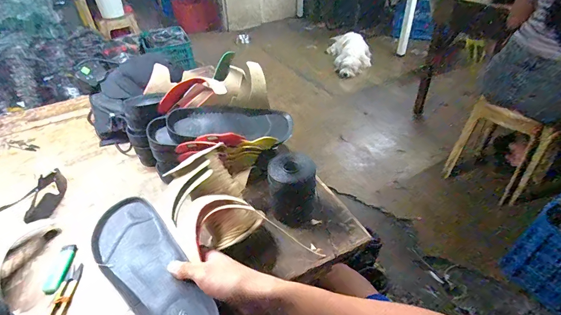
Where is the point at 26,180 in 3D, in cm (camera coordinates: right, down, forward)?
(-54.6, 4.9, 65.2)

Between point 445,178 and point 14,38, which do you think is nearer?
point 445,178

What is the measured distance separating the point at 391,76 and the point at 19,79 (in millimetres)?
2527

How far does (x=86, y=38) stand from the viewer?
205.9 cm

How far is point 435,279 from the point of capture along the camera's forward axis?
121.4 centimetres

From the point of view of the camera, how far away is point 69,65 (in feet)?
6.810

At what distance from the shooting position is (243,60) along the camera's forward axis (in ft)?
9.087

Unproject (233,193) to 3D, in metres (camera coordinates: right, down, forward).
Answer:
(-0.072, 0.055, 0.482)

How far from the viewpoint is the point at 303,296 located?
1.260 ft

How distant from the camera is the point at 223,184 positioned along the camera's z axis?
0.474 meters

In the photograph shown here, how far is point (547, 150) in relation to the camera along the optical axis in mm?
1189

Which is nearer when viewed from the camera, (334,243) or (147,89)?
(334,243)

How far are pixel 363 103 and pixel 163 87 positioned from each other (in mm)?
1529

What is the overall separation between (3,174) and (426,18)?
7.739 ft

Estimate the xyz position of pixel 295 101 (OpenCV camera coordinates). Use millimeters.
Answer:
(98, -389, 2218)

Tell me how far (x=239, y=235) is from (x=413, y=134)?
1.579 metres

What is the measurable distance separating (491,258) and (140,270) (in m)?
1.297

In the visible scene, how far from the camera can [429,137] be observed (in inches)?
70.75

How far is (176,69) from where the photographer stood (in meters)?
2.241

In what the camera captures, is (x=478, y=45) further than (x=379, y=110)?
No

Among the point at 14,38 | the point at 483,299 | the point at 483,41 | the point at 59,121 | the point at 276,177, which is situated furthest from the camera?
the point at 14,38

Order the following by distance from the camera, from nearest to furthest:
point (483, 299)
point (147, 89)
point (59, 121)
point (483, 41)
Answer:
point (147, 89)
point (59, 121)
point (483, 299)
point (483, 41)

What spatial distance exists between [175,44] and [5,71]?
3.530ft
